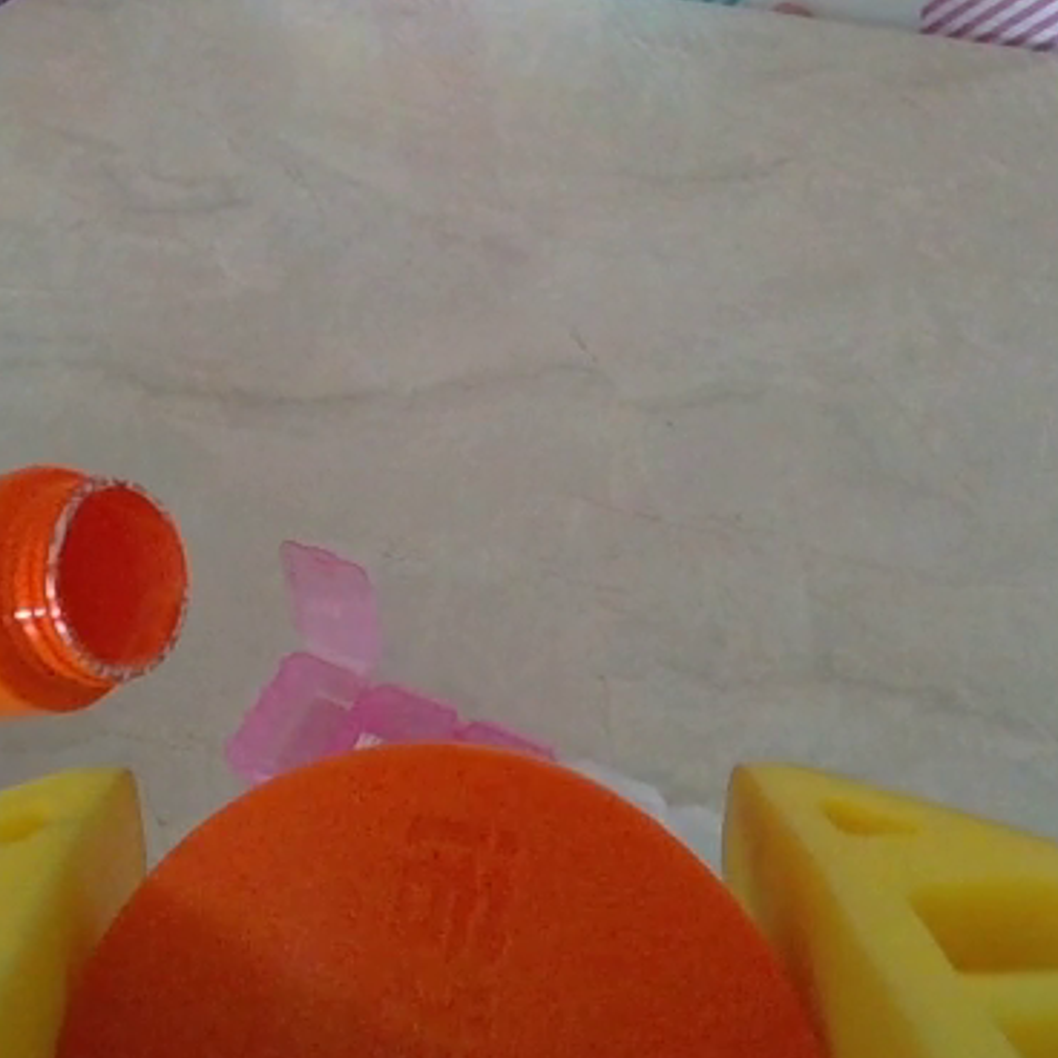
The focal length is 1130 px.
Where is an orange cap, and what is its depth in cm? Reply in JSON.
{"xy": [406, 915], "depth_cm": 7.1}
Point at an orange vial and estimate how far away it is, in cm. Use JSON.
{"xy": [12, 593], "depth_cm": 21.6}
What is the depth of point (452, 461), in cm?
39.6
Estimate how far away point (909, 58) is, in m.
0.520
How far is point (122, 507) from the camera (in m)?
0.237
